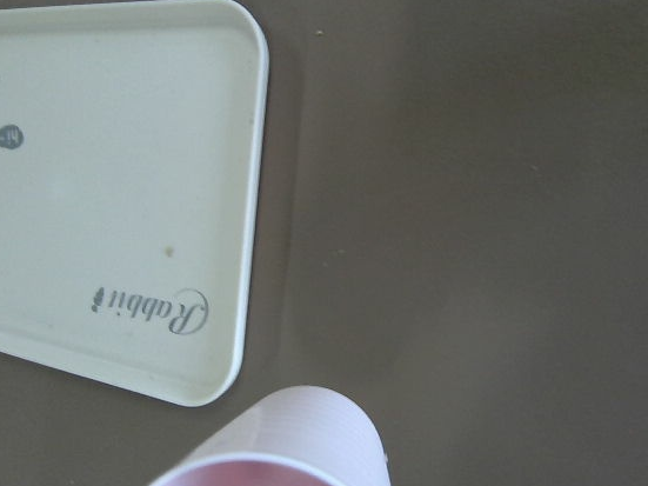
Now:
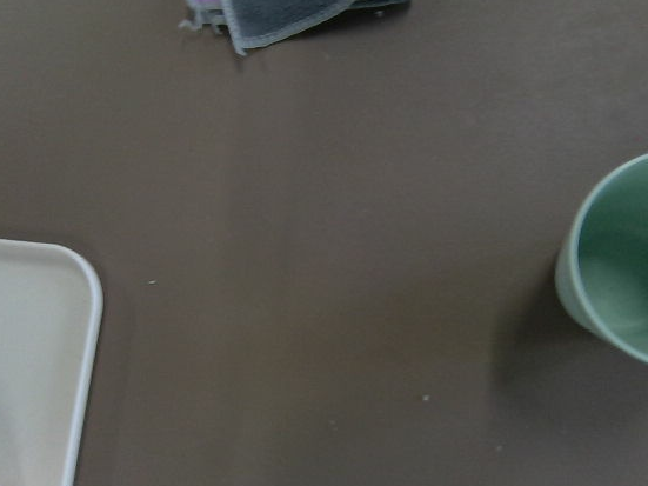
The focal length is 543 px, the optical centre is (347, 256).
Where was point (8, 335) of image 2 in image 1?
[48, 94]
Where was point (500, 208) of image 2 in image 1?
out of view
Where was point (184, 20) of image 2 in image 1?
out of view
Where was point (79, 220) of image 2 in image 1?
out of view
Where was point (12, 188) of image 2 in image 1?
out of view
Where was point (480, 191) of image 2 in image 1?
out of view
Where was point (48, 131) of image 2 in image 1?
out of view
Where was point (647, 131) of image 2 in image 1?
out of view
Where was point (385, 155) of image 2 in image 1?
out of view
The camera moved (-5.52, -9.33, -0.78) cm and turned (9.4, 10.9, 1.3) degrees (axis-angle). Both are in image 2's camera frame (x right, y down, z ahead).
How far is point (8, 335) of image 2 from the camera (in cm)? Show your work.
Match in image 1: (48, 94)
Lens distortion: small
Corrected for the turn = (48, 94) rotated by (-9.4, -10.9, -1.3) degrees = (-93, 181)
Disparity in y = 181 - 335 = -154 px
Pixels from centre = 181 - 256 = -75 px
Depth = (focal length × move down - pixels from centre × move ahead) / disparity = (543 × (-9.33) - (-75) × (-0.78)) / (-154) = (-5066.19 - 58.5) / (-154) = -5124.69 / (-154) = 33.3 cm
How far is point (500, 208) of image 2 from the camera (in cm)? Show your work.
Match in image 1: out of view, so can't triangulate
Estimated depth ≈ 28.0 cm
